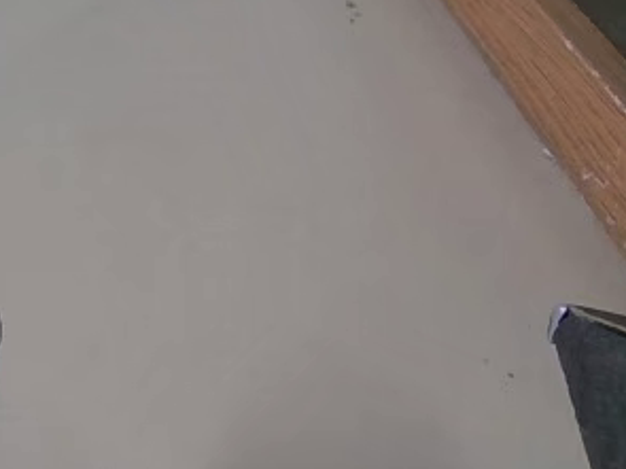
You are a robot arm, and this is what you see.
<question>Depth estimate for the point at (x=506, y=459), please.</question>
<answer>13.8 centimeters</answer>
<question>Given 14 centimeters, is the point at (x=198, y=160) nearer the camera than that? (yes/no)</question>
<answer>No</answer>
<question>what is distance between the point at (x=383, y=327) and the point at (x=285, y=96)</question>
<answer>6.8 centimeters</answer>
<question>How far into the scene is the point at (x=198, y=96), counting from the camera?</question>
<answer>19.2 centimeters</answer>
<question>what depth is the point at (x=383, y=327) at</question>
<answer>15.4 centimeters</answer>
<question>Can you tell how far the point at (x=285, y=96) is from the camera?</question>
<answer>19.7 centimeters</answer>
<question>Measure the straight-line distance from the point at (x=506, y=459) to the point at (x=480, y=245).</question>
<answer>5.0 centimeters</answer>
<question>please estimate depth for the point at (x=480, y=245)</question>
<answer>17.3 centimeters</answer>
